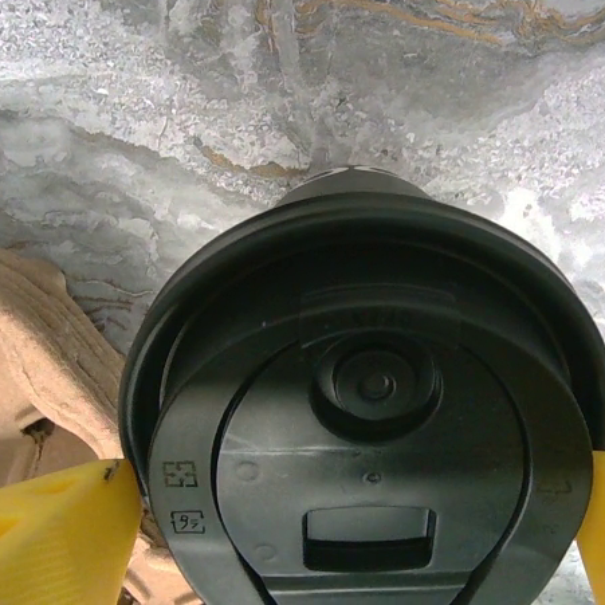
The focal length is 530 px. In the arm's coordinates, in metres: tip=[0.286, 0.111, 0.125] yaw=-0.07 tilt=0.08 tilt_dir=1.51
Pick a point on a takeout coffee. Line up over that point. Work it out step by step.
Takeout coffee: at (373, 405)
Spot straight below the gripper: (353, 482)
Error right in the picture: about 0.004 m
Error up in the picture: about 0.021 m
Picture right, in the arm's axes = (cos(yaw), sin(yaw)) = (cos(-0.07), sin(-0.07)) = (0.998, -0.070)
Picture up, in the arm's axes = (-sin(yaw), cos(yaw)) = (0.070, 0.998)
Move = error right * picture right + error up * picture up = 0.004 * (0.998, -0.070) + 0.021 * (0.070, 0.998) = (0.005, 0.021) m
Target = tip + move = (0.286, 0.111) + (0.005, 0.021) = (0.291, 0.132) m
Distance to move = sqrt(0.005^2 + 0.021^2) = 0.022 m
Lined up already (within 0.02 m)? 0.022 >= 0.02, so no
